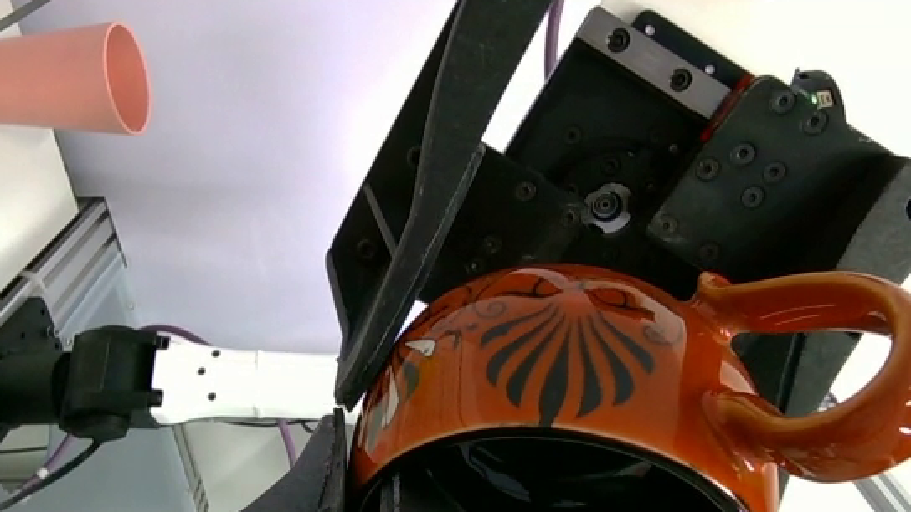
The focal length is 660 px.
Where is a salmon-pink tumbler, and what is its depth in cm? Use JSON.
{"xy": [49, 79], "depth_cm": 50.4}
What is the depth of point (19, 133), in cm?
59.7
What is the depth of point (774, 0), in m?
0.179
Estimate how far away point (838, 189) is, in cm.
17.6
